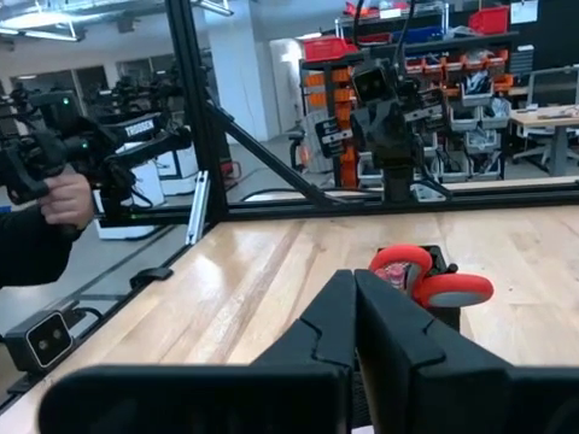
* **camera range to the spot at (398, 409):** 0.06m
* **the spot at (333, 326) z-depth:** 0.07m
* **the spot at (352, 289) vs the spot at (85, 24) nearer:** the spot at (352, 289)
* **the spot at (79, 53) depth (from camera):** 4.43m
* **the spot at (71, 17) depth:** 4.35m
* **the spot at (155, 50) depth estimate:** 4.46m
